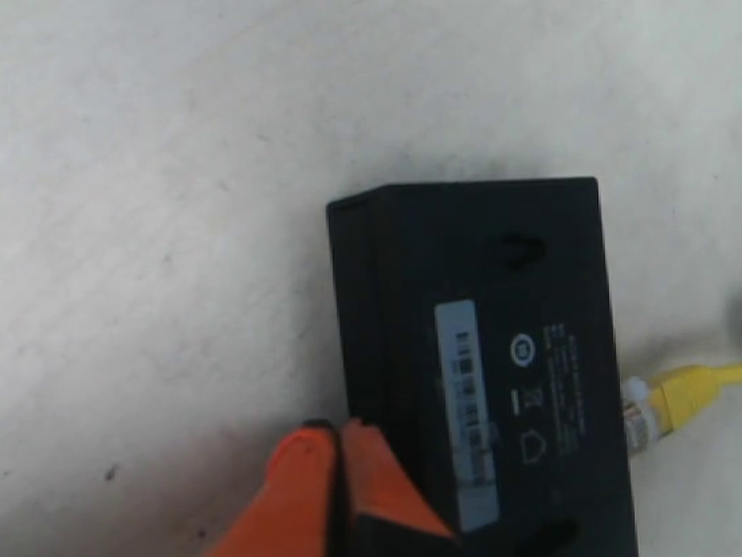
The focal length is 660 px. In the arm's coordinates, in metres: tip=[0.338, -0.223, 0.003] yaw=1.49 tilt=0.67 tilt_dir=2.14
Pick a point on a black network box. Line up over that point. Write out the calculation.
Black network box: at (486, 388)
Going straight down, the gripper lands at: (308, 455)
Gap right in the image ≈ 0.022 m
Gap up in the image ≈ 0.015 m
Image right, in the arm's axes = (cos(yaw), sin(yaw)) = (cos(1.49), sin(1.49)) = (0.081, 0.997)
Image up, in the arm's axes = (-sin(yaw), cos(yaw)) = (-0.997, 0.081)
Move = gap right × image right + gap up × image up = 0.022 × (0.081, 0.997) + 0.015 × (-0.997, 0.081) = (-0.013, 0.023) m
New position = tip + move = (0.338, -0.223) + (-0.013, 0.023) = (0.325, -0.200) m
Length of the move = √((-0.013)² + 0.023²) = 0.026 m
Lined up to begin with (within 0.02 m)? 0.026 ≥ 0.02, so no
